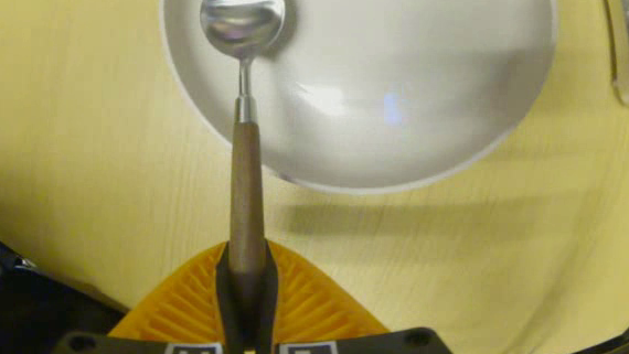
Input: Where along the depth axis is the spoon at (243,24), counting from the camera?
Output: About 158 mm
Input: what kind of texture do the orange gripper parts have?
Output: they have a row of raised ridges across them.
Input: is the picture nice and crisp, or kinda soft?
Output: it's kinda soft and a bit blurry.
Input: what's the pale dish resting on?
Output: it's sitting on a yellowish tabletop.
